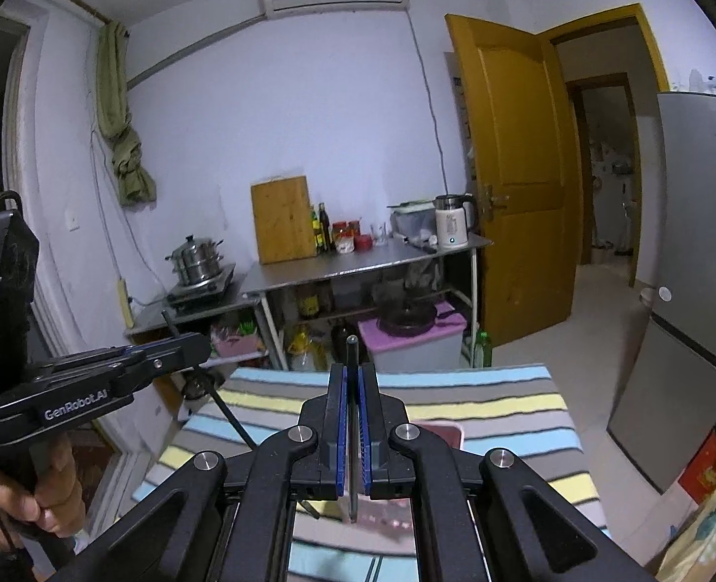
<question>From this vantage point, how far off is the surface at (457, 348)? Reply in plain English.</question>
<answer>The surface at (457, 348) sits about 1.53 m away.</answer>
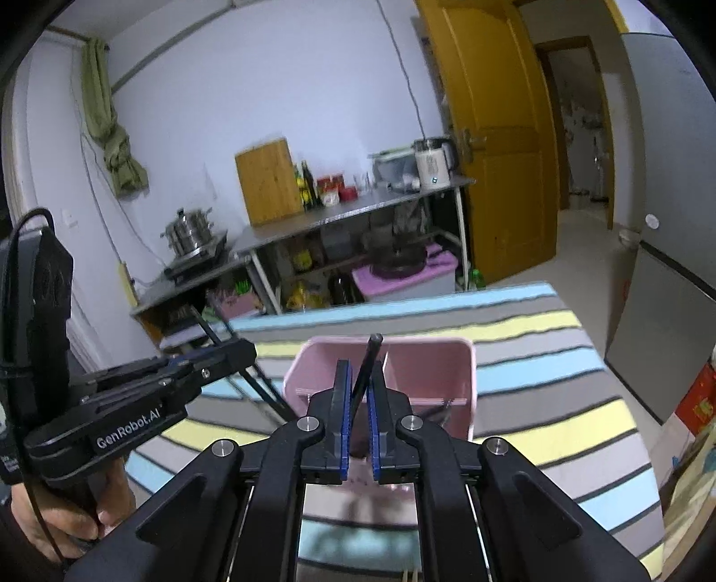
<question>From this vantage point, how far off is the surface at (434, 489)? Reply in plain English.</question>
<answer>The surface at (434, 489) sits about 0.05 m away.</answer>
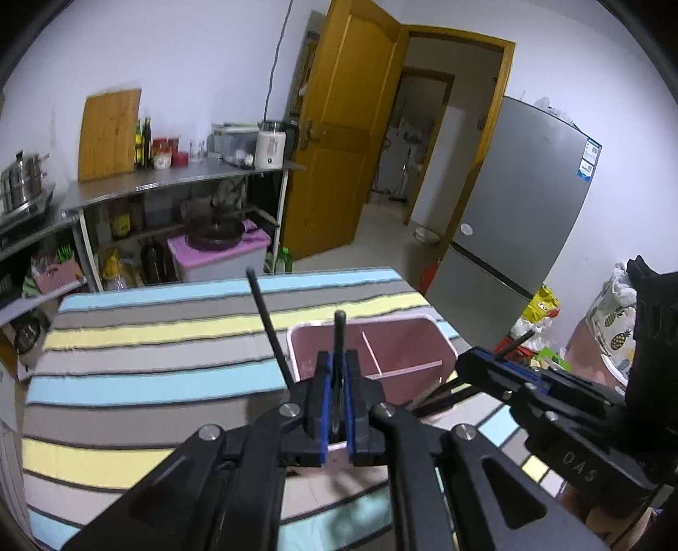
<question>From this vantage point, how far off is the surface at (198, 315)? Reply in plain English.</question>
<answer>The surface at (198, 315) sits about 0.37 m away.</answer>
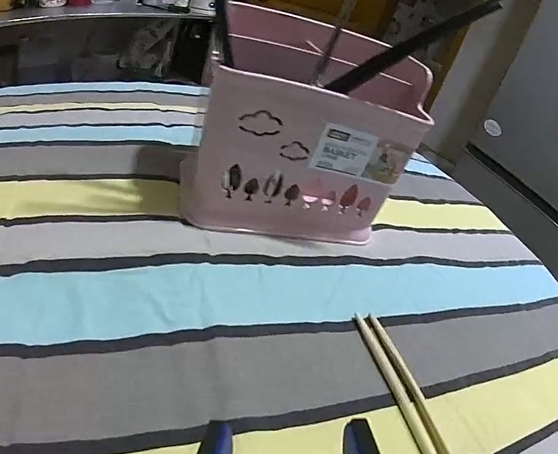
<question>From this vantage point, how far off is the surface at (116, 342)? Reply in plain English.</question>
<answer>The surface at (116, 342) sits about 0.17 m away.</answer>
